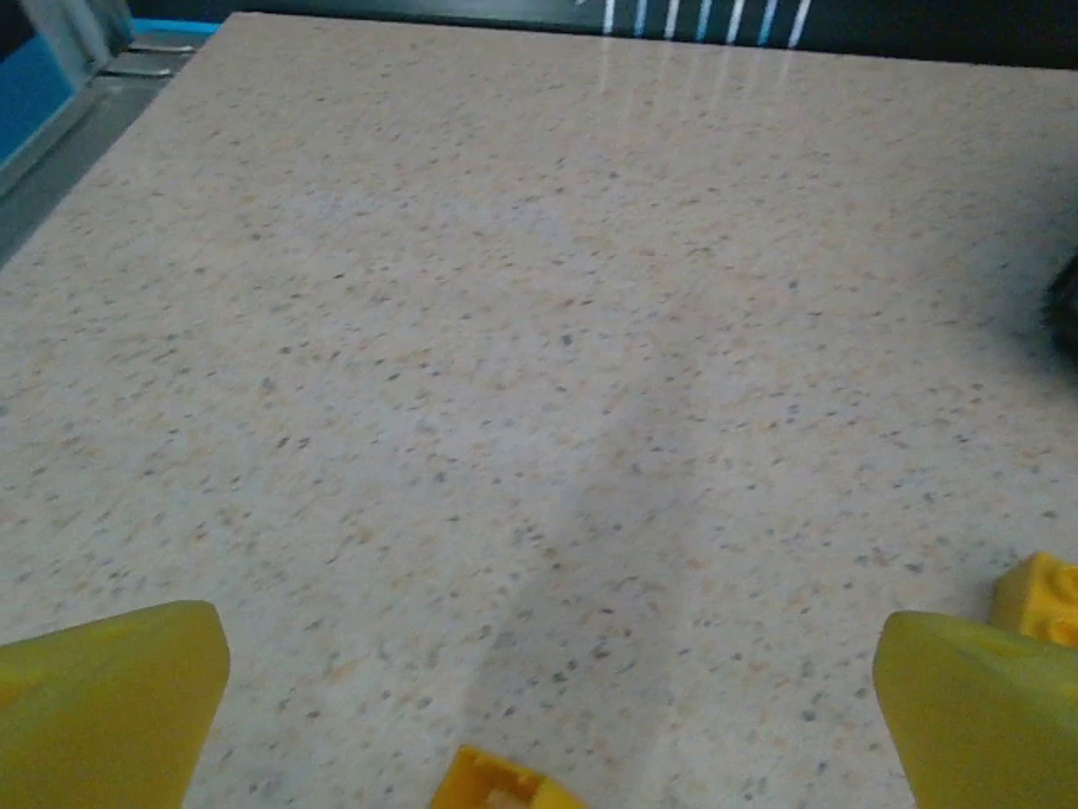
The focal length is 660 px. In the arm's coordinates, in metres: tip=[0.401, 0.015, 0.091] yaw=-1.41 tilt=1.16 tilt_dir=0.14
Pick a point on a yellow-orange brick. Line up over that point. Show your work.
Yellow-orange brick: at (499, 781)
Spot straight below the gripper: (532, 760)
Offset right in the picture ≈ -0.007 m
Offset up in the picture ≈ -0.008 m
Picture right, in the arm's axes = (cos(yaw), sin(yaw)) = (cos(-1.41), sin(-1.41)) = (0.160, -0.987)
Picture up, in the arm's axes = (-sin(yaw), cos(yaw)) = (0.987, 0.160)
Move = offset right * picture right + offset up * picture up = -0.007 * (0.160, -0.987) + (-0.008) * (0.987, 0.160) = (-0.009, 0.006) m
Target = tip + move = (0.401, 0.015) + (-0.009, 0.006) = (0.392, 0.021) m
Length of the move = sqrt((-0.009)^2 + 0.006^2) = 0.011 m
Already lined up (within 0.02 m)? 0.011 < 0.02, so yes
